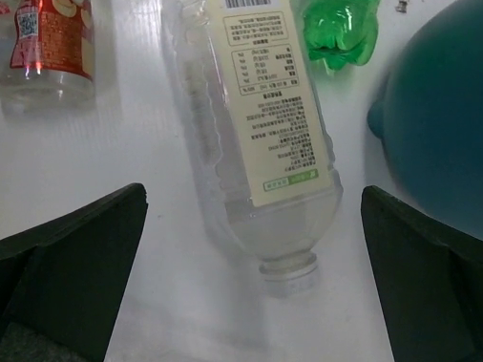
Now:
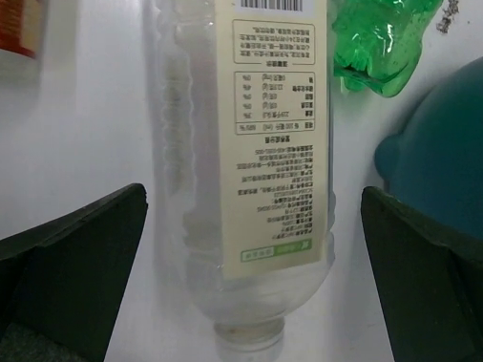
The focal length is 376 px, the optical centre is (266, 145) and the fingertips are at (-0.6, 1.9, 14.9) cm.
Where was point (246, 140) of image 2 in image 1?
[249, 98]
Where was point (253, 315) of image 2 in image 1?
[286, 241]
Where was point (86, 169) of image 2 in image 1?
[138, 163]
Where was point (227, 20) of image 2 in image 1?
[219, 18]
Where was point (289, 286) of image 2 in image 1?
[308, 210]
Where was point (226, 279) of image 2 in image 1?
[256, 207]
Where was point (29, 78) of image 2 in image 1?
[90, 99]
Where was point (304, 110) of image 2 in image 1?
[287, 71]
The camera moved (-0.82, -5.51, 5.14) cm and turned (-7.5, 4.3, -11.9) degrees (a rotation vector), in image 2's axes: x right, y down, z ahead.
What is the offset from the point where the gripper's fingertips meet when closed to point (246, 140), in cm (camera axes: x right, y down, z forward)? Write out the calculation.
In image 1: (249, 98)
Lens distortion: small
With the camera's turn undone = (249, 98) rotated by (7.5, -4.3, 11.9) degrees = (236, 41)
Disparity in y = 41 - 140 = -99 px
Pixels from centre = 41 - 145 = -104 px
Depth = (focal length * move down - pixels from centre * move ahead) / disparity = (376 * (-5.51) - (-104) * 5.14) / (-99) = (-2071.76 - (-534.56)) / (-99) = -1537.2 / (-99) = 15.5 cm
Right of the camera = (x - centre x) * depth / focal length = (246 - 266) * 15.5 / 376 = -0.8 cm
Down from the camera = (y - centre y) * depth / focal length = (140 - 145) * 15.5 / 376 = -0.2 cm
Offset = (right, down, depth) - fingertips = (-0.8, -0.2, 15.5) - (-0.6, 1.9, 14.9) = (-0.2, -2.1, 0.6) cm
Would the fingertips close on that exact spot? no
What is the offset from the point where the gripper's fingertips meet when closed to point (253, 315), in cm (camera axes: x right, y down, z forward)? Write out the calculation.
In image 1: (286, 241)
Lens distortion: small
With the camera's turn undone = (286, 241) rotated by (7.5, -4.3, 11.9) degrees = (243, 189)
Disparity in y = 189 - 315 = -126 px
Pixels from centre = 189 - 145 = 44 px
Depth = (focal length * move down - pixels from centre * move ahead) / disparity = (376 * (-5.51) - 44 * 5.14) / (-126) = (-2071.76 - 226.16) / (-126) = -2297.92 / (-126) = 18.2 cm
Right of the camera = (x - centre x) * depth / focal length = (253 - 266) * 18.2 / 376 = -0.6 cm
Down from the camera = (y - centre y) * depth / focal length = (315 - 145) * 18.2 / 376 = 8.2 cm
Offset = (right, down, depth) - fingertips = (-0.6, 8.2, 18.2) - (-0.6, 1.9, 14.9) = (0.0, 6.3, 3.3) cm
Would the fingertips close on that exact spot? no
